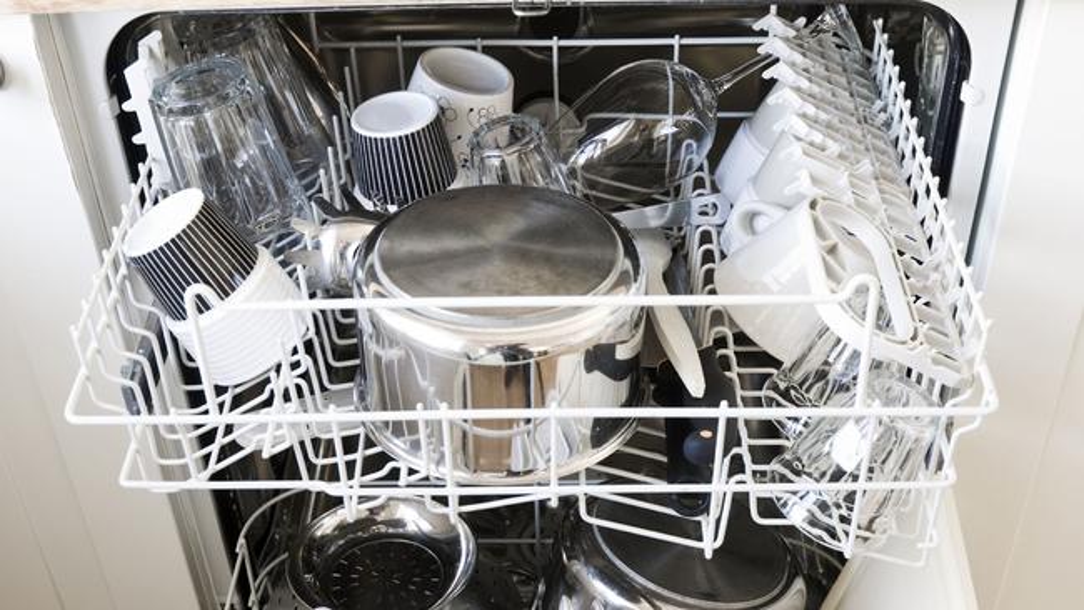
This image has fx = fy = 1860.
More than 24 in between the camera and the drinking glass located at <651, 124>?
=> yes
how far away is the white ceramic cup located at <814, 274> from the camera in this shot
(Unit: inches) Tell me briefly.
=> Somewhere near 40.9 in.
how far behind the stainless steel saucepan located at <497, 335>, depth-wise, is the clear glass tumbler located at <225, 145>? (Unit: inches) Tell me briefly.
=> Looks like 6.4 in.
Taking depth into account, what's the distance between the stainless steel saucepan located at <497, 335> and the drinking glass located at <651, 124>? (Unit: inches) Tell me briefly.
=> That's roughly 12.7 in.
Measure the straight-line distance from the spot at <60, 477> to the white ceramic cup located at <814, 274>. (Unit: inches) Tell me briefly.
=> roughly 22.8 in
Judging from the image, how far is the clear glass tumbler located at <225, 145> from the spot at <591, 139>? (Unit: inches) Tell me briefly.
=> Somewhere around 10.4 in.
